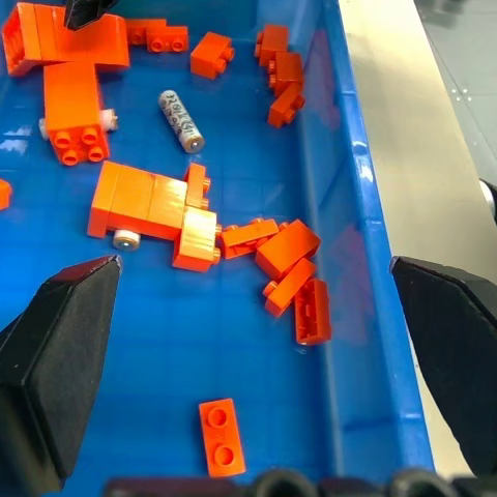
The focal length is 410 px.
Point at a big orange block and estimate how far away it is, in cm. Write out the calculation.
Location: (225, 456)
Opposite edges: (204, 441), (240, 435)
Apparent size = sqrt((240 - 204)^2 + (441 - 435)^2) = 36 px
Physical size ≈ 1.5 cm
Distance = focal length * physical size / apparent size = 410 * 1.5 / 36 = 17.1 cm
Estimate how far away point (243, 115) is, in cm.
27.2
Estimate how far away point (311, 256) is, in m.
0.219
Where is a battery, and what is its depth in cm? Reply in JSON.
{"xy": [193, 142], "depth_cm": 24.7}
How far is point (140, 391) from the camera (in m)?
0.186
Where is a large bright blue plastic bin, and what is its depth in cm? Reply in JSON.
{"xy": [332, 409], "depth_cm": 18.1}
